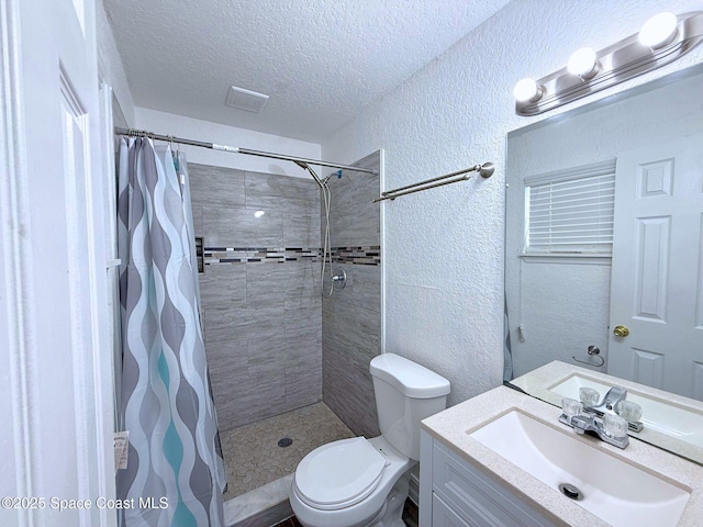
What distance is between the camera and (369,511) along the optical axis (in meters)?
1.15

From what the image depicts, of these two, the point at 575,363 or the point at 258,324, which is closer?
the point at 575,363

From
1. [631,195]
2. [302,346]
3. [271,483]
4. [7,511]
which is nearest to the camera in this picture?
[7,511]

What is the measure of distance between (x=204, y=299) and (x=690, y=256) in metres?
2.43

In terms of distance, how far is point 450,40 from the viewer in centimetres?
129

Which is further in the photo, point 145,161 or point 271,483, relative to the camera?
point 271,483

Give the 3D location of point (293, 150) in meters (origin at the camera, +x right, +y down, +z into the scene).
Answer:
(-0.50, -0.97, 2.42)

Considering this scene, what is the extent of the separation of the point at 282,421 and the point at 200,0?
2633mm

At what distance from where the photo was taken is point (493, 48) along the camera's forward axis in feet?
3.80

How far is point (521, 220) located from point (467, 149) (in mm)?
409

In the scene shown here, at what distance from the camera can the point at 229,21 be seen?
1.18 metres

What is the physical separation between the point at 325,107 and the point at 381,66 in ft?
1.70

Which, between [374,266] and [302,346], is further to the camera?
[302,346]

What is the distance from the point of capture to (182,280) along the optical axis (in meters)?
1.30

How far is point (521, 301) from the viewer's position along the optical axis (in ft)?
3.71

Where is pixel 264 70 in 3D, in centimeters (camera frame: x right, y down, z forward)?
(-46, -103, 149)

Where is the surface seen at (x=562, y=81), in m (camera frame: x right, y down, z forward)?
(0.73, -0.63, 0.96)

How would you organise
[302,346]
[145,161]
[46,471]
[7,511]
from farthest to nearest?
[302,346] > [145,161] > [46,471] > [7,511]

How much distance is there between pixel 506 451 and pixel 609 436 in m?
0.29

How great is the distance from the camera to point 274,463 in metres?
1.85

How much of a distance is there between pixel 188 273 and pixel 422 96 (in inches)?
58.5

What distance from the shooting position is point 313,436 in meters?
2.12

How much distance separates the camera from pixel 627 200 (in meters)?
0.87
